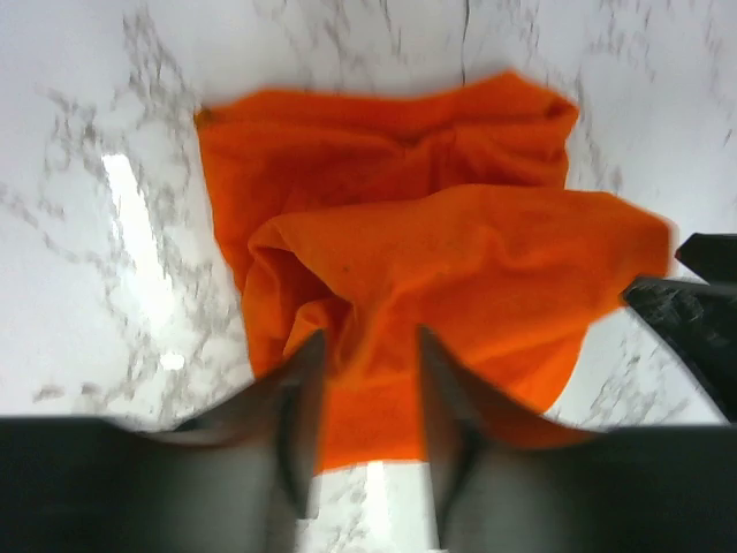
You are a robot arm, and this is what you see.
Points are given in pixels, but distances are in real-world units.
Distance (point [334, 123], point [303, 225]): 5.7 cm
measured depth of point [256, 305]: 22.6 cm
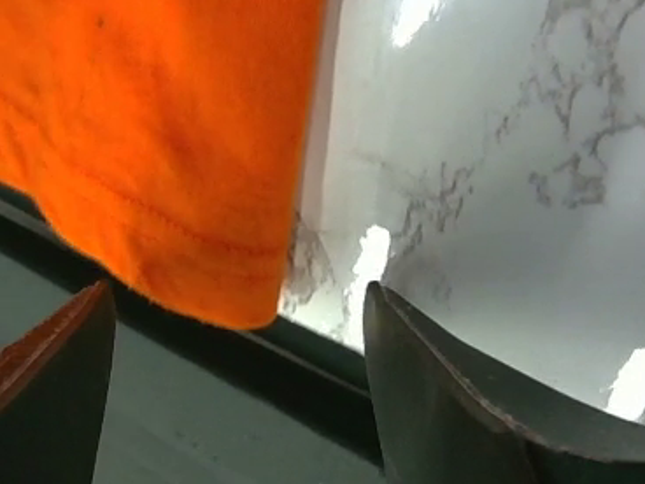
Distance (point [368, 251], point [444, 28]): 5.1 cm
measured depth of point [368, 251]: 14.9 cm
